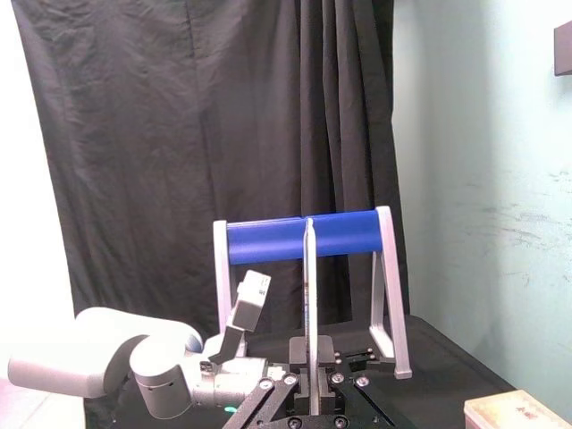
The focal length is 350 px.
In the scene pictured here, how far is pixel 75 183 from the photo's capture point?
137.3 cm

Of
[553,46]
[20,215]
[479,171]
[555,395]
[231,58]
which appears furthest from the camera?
[20,215]

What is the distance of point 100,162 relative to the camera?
52.92 inches

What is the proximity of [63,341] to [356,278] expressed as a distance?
727 millimetres

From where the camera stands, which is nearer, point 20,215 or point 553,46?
point 553,46

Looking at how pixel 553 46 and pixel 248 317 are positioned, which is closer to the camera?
pixel 248 317

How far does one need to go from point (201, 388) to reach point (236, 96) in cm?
105.9

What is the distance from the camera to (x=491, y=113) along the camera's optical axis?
0.867 meters

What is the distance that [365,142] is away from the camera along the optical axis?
913mm

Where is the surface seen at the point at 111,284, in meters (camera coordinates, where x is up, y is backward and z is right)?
(-0.259, -1.402, -0.714)

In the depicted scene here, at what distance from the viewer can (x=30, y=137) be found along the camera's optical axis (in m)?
1.341

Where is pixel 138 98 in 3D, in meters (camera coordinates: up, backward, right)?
(0.449, -1.291, -0.559)

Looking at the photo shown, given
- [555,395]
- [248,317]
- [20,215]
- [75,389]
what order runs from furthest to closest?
1. [20,215]
2. [555,395]
3. [75,389]
4. [248,317]

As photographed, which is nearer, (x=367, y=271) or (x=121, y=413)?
(x=121, y=413)

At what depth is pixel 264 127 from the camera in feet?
4.034

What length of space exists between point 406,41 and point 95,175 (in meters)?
1.253

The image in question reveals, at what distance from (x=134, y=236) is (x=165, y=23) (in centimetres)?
78.8

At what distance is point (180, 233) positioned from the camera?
52.41 inches

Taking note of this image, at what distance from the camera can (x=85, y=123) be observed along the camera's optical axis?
1.336m

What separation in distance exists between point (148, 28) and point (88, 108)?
14.89 inches

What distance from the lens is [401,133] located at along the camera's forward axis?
133.8cm

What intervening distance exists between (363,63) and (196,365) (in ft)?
2.681

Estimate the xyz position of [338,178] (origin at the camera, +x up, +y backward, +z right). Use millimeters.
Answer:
(124, -1042, 144)
